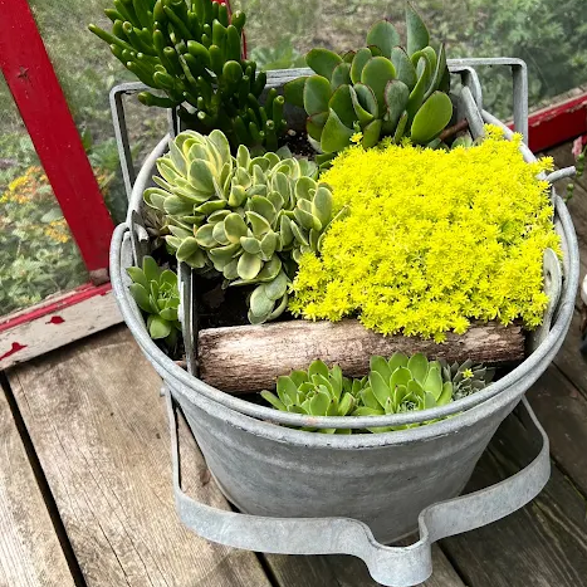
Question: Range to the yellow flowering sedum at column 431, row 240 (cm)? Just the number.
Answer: 80.9

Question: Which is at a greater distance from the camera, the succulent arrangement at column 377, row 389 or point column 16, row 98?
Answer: point column 16, row 98

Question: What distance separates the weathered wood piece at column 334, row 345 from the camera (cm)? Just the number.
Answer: 82.1

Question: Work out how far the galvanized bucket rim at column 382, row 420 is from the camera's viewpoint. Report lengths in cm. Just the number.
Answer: 72.2

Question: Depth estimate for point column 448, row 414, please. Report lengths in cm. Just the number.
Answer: 72.5

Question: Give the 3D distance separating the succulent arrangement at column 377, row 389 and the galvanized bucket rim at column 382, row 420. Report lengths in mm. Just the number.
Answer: 79

